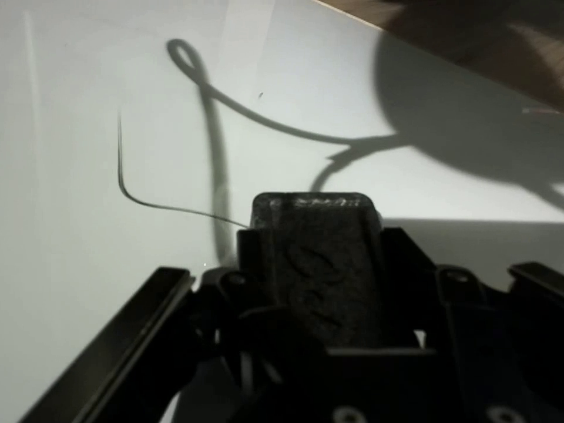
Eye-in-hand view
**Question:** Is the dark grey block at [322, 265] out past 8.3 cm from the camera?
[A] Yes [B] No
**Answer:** [A]

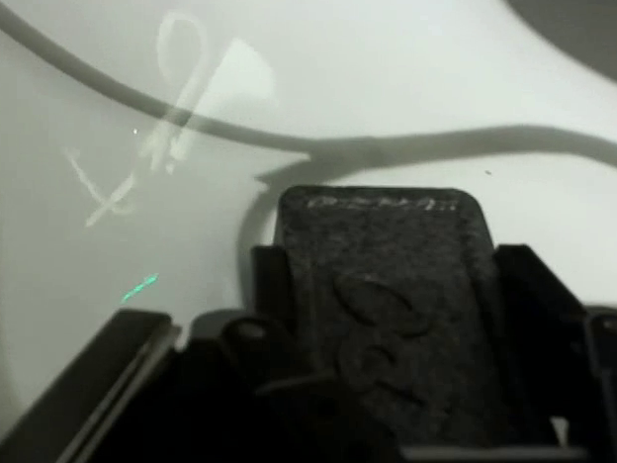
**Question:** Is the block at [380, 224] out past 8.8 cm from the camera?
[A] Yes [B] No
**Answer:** [A]

